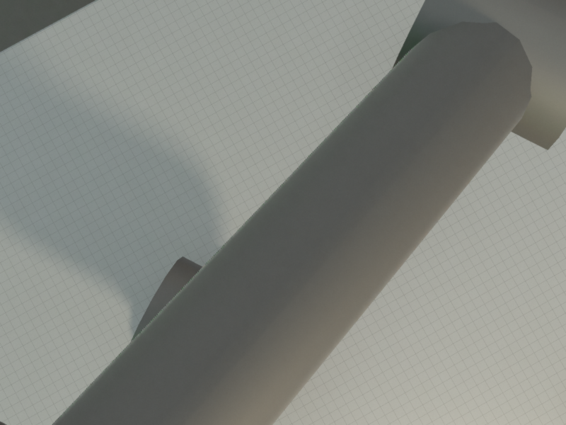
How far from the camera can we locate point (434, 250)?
1.037m

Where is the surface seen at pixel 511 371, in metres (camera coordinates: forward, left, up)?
(1.026, -0.195, -0.136)

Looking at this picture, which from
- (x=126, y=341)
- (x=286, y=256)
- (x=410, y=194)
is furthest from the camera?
(x=126, y=341)

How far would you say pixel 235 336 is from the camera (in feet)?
1.694

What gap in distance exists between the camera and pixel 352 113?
62.2 centimetres

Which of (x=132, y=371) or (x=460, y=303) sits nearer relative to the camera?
(x=132, y=371)

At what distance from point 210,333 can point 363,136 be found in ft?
0.461

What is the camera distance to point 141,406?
19.29 inches

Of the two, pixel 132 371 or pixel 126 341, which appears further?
pixel 126 341

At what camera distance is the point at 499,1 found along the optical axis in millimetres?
655

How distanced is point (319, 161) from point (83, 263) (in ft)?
1.612

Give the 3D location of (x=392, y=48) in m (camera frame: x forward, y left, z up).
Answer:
(1.056, -0.096, 0.144)

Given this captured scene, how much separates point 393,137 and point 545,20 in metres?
0.126

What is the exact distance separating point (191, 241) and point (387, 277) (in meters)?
0.473

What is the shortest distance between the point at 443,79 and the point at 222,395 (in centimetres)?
21.7

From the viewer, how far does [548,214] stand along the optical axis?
3.411 ft

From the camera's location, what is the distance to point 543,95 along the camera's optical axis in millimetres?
659

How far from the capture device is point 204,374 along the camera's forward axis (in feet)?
1.653

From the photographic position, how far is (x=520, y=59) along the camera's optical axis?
65.1 cm

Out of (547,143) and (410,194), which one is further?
(547,143)

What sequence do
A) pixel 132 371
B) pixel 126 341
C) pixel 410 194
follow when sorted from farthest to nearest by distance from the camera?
1. pixel 126 341
2. pixel 410 194
3. pixel 132 371

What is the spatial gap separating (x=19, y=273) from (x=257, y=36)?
29.3 centimetres

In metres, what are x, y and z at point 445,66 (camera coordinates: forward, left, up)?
(0.631, -0.085, 0.077)
